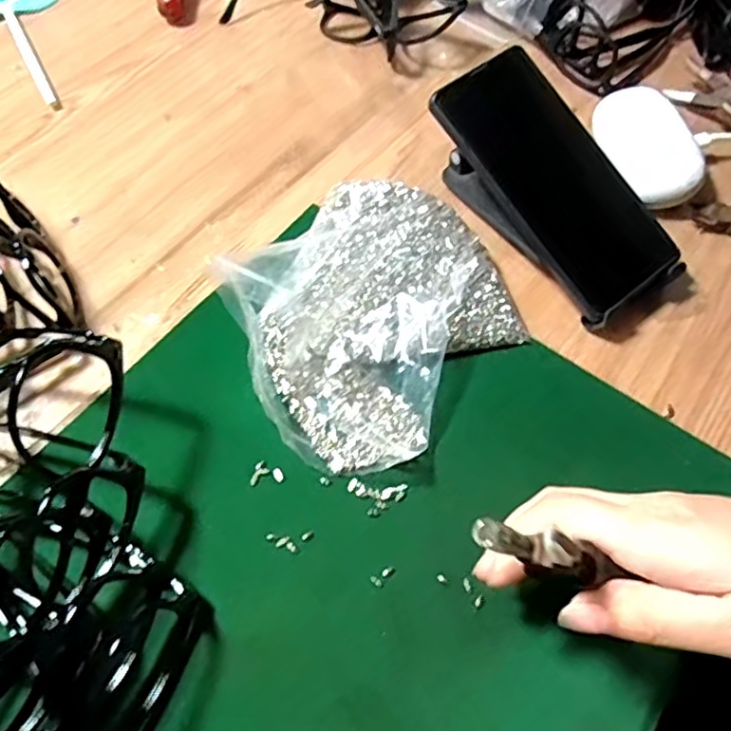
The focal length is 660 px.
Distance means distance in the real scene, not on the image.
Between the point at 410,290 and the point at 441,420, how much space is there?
2.96 inches

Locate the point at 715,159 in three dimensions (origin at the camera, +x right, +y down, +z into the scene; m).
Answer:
(0.249, -0.147, 0.468)

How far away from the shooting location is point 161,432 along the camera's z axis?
35.7 centimetres

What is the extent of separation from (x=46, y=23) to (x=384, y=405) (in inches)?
16.91

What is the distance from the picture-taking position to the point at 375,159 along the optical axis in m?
0.464

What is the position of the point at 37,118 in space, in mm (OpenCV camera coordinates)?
(-238, -180, 478)

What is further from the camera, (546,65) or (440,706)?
(546,65)

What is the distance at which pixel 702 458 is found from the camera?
13.80 inches

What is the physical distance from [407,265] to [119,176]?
0.218m

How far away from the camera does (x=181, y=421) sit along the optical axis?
36.0 centimetres

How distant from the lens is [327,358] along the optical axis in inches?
14.35

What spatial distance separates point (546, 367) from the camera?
376mm

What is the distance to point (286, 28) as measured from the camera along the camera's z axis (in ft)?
1.750

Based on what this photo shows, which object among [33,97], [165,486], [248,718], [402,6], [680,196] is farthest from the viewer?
[402,6]

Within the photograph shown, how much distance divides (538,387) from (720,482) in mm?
104

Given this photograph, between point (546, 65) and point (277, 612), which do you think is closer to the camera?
point (277, 612)

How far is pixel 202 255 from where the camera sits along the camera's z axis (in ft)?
1.371

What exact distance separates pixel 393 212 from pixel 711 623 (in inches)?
10.44

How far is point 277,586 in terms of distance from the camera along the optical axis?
1.041 ft

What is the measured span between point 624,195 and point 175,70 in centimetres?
34.5

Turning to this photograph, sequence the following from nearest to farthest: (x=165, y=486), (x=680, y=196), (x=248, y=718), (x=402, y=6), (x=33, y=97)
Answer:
1. (x=248, y=718)
2. (x=165, y=486)
3. (x=680, y=196)
4. (x=33, y=97)
5. (x=402, y=6)

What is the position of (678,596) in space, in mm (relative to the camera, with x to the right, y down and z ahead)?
(103, 76, 216)

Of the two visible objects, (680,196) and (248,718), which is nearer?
(248,718)
